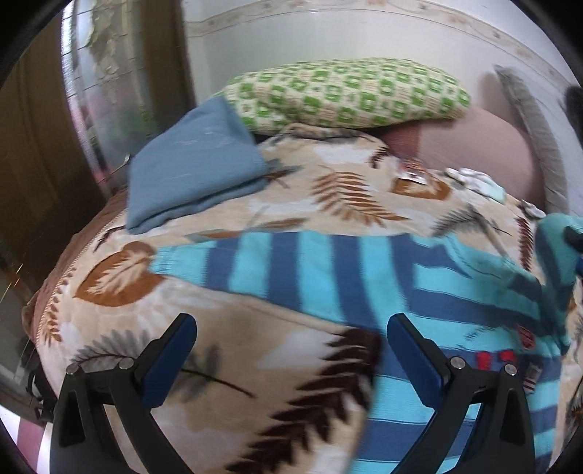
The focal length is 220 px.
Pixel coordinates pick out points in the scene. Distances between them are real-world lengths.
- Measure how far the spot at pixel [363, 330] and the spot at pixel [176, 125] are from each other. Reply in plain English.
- 54.2 cm
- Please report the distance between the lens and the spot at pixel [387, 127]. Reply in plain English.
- 47.4 cm.
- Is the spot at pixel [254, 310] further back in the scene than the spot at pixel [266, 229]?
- no
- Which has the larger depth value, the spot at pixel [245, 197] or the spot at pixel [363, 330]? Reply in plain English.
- The spot at pixel [245, 197], it's more distant.
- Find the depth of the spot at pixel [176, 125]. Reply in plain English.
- It's 41.2 cm away.
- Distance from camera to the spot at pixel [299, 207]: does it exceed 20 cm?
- yes
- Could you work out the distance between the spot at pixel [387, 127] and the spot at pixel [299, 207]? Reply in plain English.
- The distance is about 37.5 cm.
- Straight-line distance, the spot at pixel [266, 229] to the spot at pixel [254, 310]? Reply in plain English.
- Just about 12.2 cm.
